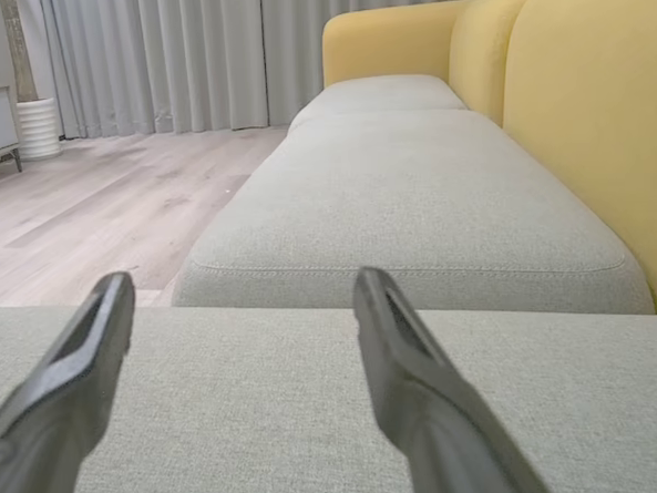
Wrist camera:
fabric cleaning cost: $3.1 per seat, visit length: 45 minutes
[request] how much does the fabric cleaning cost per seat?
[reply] the fabric cleaning costs $3.1 per seat.
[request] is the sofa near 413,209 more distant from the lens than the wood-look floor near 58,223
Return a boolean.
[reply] False
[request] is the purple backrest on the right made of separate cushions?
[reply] the backrest on the right is yellow, not purple, and it does look like separate cushions.
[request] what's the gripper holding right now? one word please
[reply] nothing
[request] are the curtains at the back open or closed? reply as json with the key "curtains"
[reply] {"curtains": "closed"}
